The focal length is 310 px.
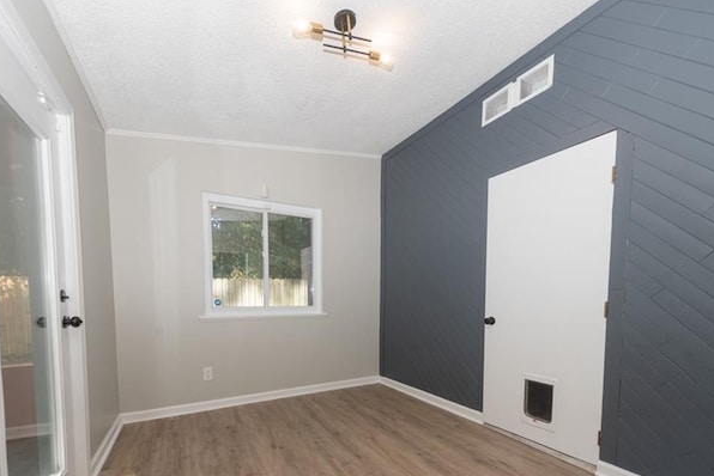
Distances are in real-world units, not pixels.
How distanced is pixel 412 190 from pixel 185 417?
313 cm

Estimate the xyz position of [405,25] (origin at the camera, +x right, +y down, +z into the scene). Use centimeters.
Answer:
(28, -124, 181)

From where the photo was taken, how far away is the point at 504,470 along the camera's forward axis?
2.03m

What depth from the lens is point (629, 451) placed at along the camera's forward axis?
1.73 meters

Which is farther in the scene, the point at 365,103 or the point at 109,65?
the point at 365,103

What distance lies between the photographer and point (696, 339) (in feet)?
4.88

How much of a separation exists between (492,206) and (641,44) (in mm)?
1223

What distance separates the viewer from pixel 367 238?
12.6 ft

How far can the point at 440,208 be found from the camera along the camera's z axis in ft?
9.99

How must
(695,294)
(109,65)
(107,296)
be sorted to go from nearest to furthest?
1. (695,294)
2. (109,65)
3. (107,296)

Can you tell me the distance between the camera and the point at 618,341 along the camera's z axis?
177cm

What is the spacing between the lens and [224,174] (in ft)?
10.6

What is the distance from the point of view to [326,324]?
3.58m

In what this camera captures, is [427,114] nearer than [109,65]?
No

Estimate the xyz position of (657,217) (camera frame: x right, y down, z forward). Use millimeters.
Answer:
(1522, -107, 1608)

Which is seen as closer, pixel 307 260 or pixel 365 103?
pixel 365 103

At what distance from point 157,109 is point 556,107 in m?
3.02

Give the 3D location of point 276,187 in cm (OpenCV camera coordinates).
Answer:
(-90, -56, 345)

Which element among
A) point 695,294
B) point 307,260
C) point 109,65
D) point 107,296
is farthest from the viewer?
point 307,260

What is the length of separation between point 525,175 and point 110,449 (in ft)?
12.1

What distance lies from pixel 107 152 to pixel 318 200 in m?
2.02

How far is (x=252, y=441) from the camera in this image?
8.08 feet

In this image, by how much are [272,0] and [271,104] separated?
103 centimetres
